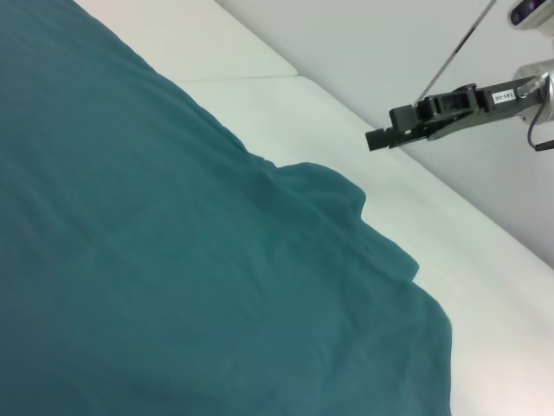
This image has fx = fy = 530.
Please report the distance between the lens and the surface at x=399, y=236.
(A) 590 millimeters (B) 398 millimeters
(A) 590 millimeters
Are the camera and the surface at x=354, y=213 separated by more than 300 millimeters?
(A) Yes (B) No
(A) Yes
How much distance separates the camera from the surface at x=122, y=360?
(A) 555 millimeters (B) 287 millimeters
(B) 287 millimeters
